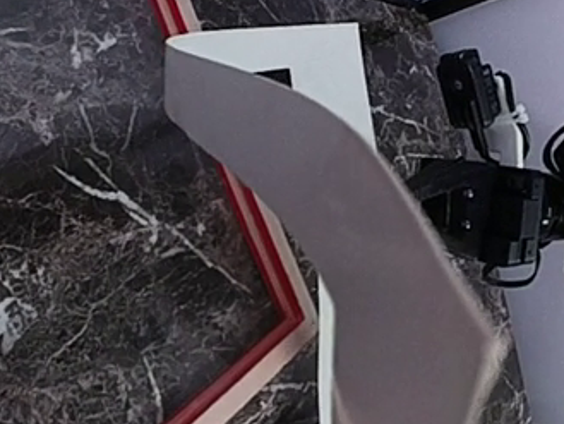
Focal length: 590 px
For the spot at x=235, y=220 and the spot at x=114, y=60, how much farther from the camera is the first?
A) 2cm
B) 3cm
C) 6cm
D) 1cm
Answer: C) 6cm
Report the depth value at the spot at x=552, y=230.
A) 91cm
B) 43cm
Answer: B) 43cm
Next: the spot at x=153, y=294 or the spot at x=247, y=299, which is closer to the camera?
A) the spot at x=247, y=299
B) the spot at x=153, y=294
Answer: B) the spot at x=153, y=294
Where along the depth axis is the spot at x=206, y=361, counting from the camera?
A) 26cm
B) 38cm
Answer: B) 38cm
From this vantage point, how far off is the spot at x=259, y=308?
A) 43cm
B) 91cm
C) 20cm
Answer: A) 43cm
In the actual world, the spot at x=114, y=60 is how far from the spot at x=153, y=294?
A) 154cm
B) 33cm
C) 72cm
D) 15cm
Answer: D) 15cm
